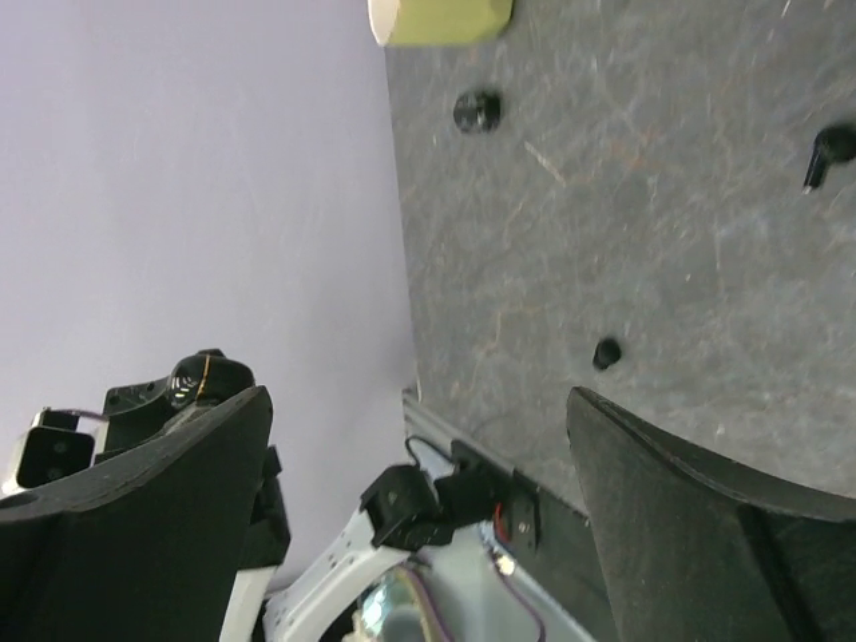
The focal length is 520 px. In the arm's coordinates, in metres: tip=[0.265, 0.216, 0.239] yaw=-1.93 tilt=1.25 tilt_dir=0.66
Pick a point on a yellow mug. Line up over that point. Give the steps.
Yellow mug: at (403, 23)
Going straight down, the gripper lands: right of the image
Gap right in the image ≈ -0.320 m
Gap up in the image ≈ 0.156 m
Image right, in the arm's axes = (cos(yaw), sin(yaw)) = (cos(-1.93), sin(-1.93)) = (-0.352, -0.936)
Image up, in the arm's axes = (-sin(yaw), cos(yaw)) = (0.936, -0.352)
Move = gap right × image right + gap up × image up = -0.320 × (-0.352, -0.936) + 0.156 × (0.936, -0.352) = (0.259, 0.245) m
Target = tip + move = (0.265, 0.216) + (0.259, 0.245) = (0.524, 0.461) m
Length of the move = √(0.259² + 0.245²) = 0.357 m
Lined up before moving (within 0.02 m)? 0.357 ≥ 0.02, so no
